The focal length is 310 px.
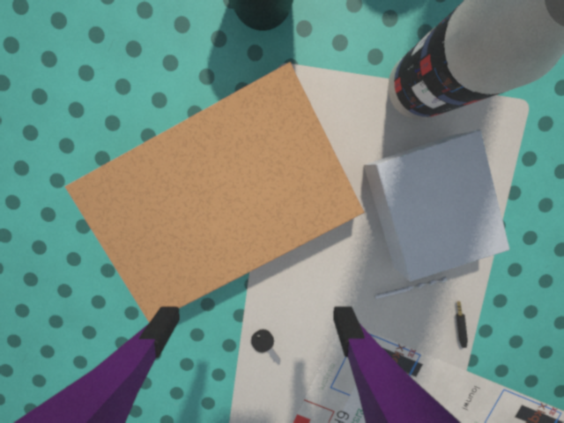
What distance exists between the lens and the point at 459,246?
0.841ft

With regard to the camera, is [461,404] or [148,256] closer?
[148,256]

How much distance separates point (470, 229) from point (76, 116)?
353 mm

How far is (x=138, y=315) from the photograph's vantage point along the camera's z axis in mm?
304

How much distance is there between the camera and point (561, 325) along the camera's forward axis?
30.9cm

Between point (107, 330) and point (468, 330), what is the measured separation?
14.01 inches

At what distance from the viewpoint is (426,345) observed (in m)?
0.309

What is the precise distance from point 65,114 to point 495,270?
42.6 centimetres

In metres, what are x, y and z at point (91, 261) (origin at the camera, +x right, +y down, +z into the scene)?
(-0.182, 0.047, 0.297)

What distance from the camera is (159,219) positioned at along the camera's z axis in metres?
0.255

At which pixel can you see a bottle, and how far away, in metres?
(478, 55), 0.163 metres

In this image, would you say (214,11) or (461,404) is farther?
(461,404)

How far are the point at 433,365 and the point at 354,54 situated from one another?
307 millimetres

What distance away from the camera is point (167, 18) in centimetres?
26.9

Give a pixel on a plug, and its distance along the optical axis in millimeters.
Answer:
(462, 326), 299 millimeters

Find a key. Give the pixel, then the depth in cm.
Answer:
(264, 344), 30.4 cm

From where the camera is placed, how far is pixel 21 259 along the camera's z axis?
0.971 ft

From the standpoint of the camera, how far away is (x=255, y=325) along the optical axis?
305 millimetres

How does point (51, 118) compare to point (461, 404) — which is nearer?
point (51, 118)

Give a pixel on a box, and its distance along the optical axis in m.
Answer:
(218, 194), 0.253 m

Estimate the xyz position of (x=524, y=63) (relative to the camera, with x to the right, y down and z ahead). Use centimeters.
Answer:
(12.1, -7.3, 15.5)
